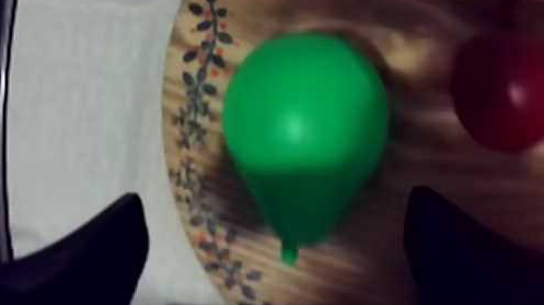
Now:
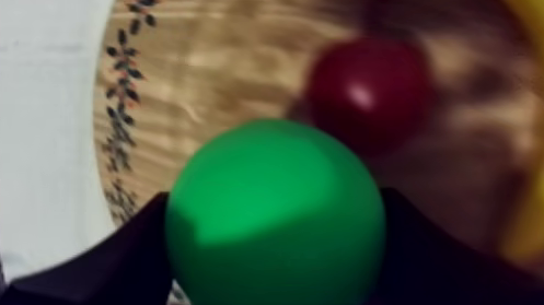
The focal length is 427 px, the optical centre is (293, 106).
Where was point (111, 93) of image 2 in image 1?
[190, 56]
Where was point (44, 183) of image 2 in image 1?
[80, 150]
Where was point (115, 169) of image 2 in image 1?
[186, 146]
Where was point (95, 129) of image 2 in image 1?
[165, 97]
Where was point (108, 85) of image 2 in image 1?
[188, 47]
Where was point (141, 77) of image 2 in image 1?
[231, 41]
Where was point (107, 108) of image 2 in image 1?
[184, 74]
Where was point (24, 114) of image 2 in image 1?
[61, 70]
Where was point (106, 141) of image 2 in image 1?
[178, 112]
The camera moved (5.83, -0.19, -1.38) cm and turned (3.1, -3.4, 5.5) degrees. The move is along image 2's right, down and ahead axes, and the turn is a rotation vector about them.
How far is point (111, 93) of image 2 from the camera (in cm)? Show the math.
Match in image 1: (190, 56)
Lens distortion: too large to triangulate
Depth ≈ 21.4 cm
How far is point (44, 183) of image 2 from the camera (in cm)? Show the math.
Match in image 1: (80, 150)
Lens distortion: too large to triangulate
Depth ≈ 24.7 cm
